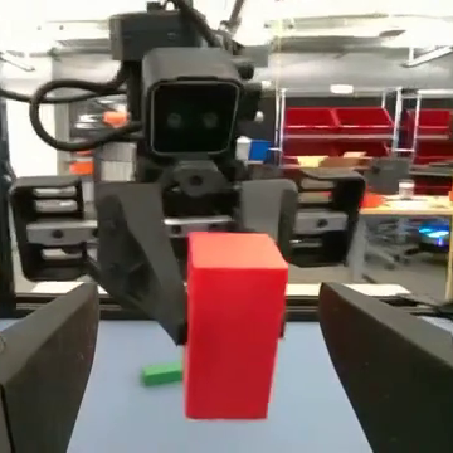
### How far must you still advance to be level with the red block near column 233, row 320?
1.7 cm.

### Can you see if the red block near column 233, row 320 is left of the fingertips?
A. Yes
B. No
B.

